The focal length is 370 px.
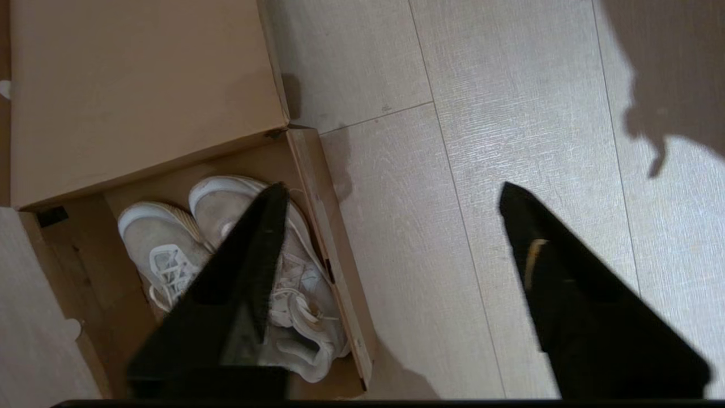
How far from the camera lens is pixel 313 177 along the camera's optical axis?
40.2 cm

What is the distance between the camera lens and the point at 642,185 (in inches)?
18.45

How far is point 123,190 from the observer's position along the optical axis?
49.9cm

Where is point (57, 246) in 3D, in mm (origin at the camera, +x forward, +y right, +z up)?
(437, -370, -49)

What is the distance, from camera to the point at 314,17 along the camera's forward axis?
0.45m

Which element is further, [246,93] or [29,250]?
[29,250]

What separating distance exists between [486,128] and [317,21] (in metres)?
0.25

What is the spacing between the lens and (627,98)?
0.45 meters

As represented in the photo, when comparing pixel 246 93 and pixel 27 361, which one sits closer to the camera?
pixel 246 93

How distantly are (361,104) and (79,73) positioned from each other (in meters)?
0.32

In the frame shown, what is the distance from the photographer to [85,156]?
1.252 feet

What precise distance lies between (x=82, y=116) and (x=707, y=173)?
2.441 feet

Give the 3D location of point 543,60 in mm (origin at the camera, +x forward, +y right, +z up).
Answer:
(446, 221, 178)

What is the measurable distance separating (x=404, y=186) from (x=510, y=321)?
0.25 metres

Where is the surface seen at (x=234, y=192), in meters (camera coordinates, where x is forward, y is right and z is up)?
(0.447, -0.159, 0.016)

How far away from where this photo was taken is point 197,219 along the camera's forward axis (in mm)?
452

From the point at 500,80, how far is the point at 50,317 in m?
0.75

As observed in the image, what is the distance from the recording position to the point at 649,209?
475 mm

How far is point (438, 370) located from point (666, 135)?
44.0cm

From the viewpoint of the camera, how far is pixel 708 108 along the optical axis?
445 mm
